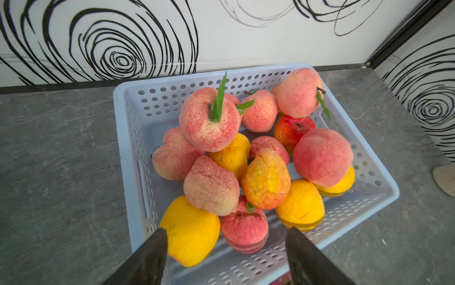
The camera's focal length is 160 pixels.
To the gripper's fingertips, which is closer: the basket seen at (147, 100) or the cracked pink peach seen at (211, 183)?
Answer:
the cracked pink peach
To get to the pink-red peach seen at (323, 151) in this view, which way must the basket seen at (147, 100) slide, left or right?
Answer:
right
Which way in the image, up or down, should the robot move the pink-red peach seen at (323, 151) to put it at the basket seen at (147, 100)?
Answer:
up
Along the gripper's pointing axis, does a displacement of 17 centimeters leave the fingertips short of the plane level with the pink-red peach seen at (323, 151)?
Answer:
no
